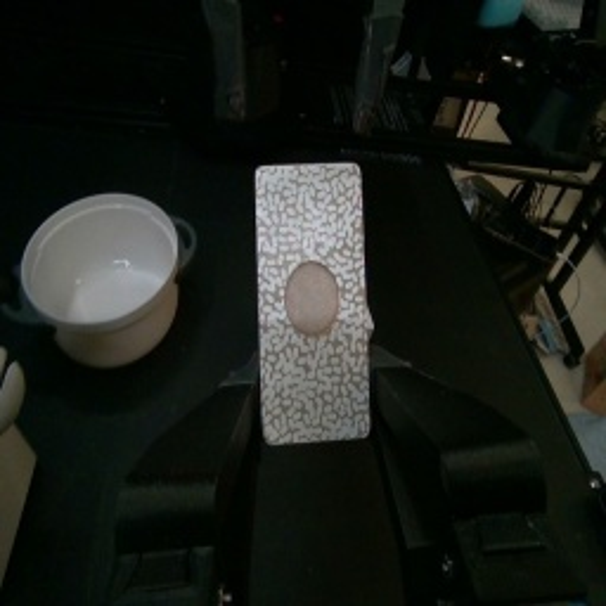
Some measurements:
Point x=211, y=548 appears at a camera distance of 2.7 in.
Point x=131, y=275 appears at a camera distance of 13.6 in.
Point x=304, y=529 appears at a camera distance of 10.8 in.
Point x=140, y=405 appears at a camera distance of 11.8 in.
